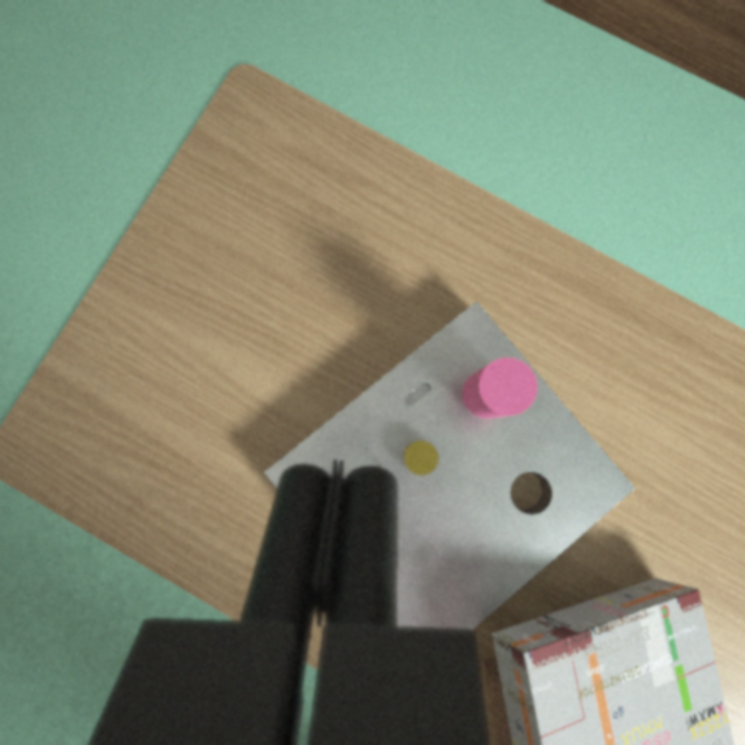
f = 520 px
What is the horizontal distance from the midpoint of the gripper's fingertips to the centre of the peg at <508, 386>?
8.6 cm
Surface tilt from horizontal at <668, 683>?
18°
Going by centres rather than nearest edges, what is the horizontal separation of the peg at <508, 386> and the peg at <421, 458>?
6.0 cm
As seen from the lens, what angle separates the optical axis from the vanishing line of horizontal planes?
84°
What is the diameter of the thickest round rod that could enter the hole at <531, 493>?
2.7 cm
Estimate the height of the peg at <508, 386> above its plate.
5.9 cm
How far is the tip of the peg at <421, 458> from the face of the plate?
1.1 cm
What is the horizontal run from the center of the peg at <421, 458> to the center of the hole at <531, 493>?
7.5 cm
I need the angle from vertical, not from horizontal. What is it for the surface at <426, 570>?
90°
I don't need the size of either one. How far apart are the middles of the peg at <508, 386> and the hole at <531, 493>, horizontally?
7.0 cm
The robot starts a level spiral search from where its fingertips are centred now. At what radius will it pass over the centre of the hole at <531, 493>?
11.0 cm
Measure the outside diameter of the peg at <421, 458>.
2.2 cm
